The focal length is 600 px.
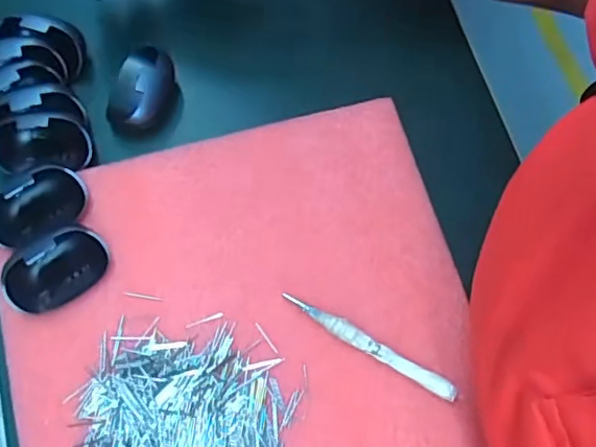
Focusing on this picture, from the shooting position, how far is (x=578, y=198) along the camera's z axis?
0.713 ft

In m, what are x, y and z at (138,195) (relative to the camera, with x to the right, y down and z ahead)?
(-0.098, -0.017, 0.375)

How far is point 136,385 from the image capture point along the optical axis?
332 millimetres

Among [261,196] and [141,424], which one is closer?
[141,424]

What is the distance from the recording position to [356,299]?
1.181 ft

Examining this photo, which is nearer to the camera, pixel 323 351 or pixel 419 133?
pixel 323 351

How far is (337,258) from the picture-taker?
14.44 inches

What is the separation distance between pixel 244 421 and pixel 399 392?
88 millimetres

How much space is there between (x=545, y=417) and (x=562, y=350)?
0.029 metres

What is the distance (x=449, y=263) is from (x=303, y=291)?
0.091m

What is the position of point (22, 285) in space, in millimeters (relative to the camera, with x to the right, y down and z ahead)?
(-154, 35, 342)

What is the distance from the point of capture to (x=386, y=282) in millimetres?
362

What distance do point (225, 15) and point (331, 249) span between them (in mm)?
202

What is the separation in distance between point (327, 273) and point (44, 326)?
0.538ft

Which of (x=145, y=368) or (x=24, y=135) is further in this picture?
(x=24, y=135)

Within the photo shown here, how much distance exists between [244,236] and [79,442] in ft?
0.479

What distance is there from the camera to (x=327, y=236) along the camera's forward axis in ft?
1.217

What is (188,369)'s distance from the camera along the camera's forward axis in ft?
1.107

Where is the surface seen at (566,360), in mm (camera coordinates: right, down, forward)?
(101, 52, 221)

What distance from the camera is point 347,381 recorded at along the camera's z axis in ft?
1.113

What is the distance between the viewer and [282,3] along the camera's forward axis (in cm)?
44.2

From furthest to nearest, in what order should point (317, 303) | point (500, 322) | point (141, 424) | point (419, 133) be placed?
1. point (419, 133)
2. point (317, 303)
3. point (141, 424)
4. point (500, 322)

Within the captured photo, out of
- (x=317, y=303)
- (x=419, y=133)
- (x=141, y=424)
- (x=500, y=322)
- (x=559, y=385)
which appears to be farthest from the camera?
(x=419, y=133)
